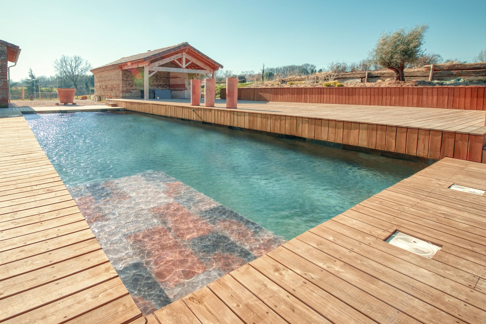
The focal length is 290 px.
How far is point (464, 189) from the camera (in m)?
2.834
